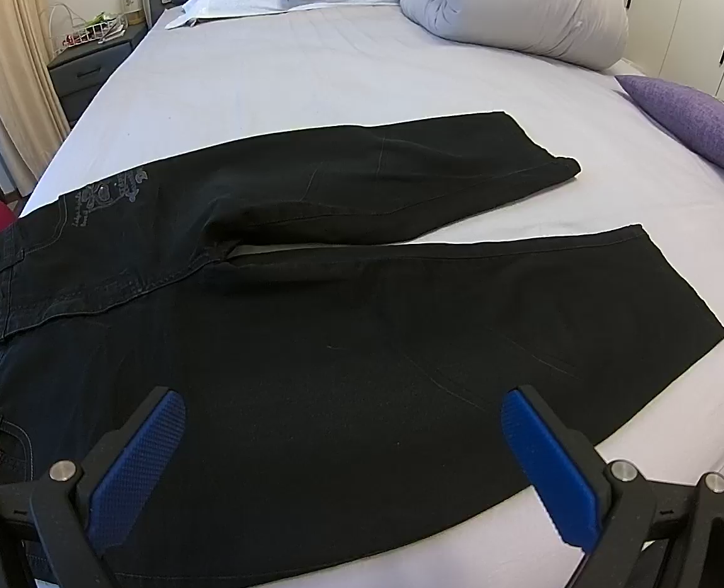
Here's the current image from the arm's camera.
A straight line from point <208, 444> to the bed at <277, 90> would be sixty centimetres long.
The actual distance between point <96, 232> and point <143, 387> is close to eighteen centimetres.
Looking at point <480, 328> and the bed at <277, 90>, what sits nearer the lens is point <480, 328>.
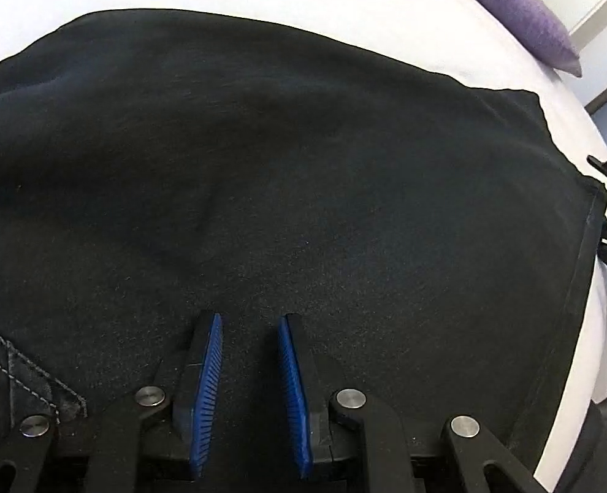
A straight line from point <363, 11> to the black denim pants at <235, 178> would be twenty-three centimetres long.
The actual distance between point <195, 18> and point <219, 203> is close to ten centimetres.
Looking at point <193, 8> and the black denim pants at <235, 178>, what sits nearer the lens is the black denim pants at <235, 178>.
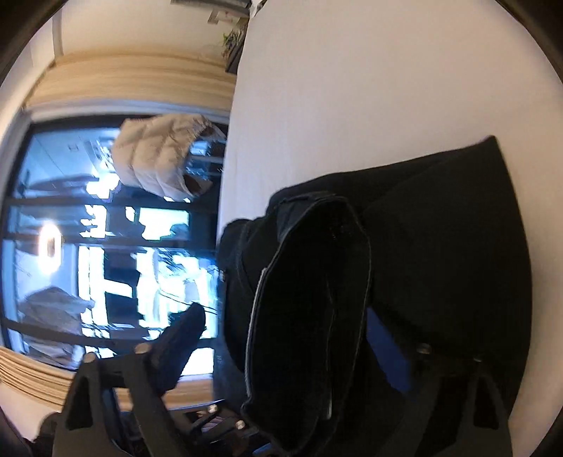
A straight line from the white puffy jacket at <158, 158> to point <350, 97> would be one hundred thirteen centimetres long.
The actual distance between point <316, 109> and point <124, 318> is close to three hundred five centimetres.
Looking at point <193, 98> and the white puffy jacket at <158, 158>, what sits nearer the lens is the white puffy jacket at <158, 158>.
